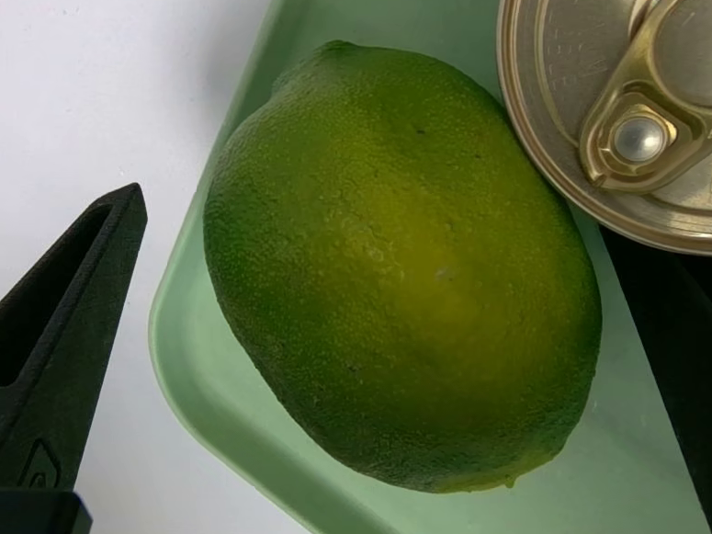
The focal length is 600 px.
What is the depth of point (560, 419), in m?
0.085
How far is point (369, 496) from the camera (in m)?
0.171
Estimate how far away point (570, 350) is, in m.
0.082
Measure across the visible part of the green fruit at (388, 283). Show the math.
Actual size ≈ 5.3 cm
Edges: (259, 370), (544, 181)
Apparent size = sqrt((544 - 259)^2 + (370 - 181)^2) = 342 px
